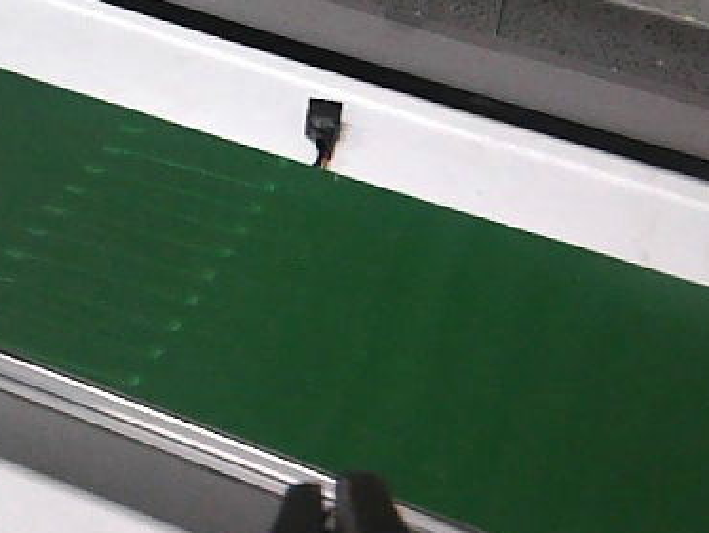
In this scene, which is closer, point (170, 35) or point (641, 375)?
point (641, 375)

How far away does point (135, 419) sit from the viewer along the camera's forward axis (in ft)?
1.047

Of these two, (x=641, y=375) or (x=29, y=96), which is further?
(x=29, y=96)

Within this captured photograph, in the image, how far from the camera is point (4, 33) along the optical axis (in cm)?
60.4

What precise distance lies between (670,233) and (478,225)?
168mm

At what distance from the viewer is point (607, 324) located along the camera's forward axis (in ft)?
1.193

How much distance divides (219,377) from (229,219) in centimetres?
8.3

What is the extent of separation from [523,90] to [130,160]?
10.40 inches

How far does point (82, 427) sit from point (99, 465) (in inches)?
0.88

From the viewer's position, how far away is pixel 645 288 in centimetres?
38.0

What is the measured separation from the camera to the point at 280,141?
553 mm

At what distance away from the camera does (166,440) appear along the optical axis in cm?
32.0

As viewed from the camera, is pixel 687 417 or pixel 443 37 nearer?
pixel 687 417

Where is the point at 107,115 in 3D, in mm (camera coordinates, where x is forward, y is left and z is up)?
(428, 113, 69)

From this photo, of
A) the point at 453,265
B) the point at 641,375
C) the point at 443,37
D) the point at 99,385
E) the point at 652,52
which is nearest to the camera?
the point at 99,385

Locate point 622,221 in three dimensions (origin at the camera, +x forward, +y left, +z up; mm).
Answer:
(519, -147, 24)

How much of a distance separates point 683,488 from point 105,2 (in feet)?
1.641

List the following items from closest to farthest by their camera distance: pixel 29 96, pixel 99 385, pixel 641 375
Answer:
pixel 99 385 < pixel 641 375 < pixel 29 96

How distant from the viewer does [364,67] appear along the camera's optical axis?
602 millimetres

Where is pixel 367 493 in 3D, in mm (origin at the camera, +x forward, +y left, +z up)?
(107, -2, -26)

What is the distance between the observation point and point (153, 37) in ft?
2.024

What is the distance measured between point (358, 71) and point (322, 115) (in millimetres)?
69

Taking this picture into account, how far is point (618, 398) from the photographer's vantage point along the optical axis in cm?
33.8
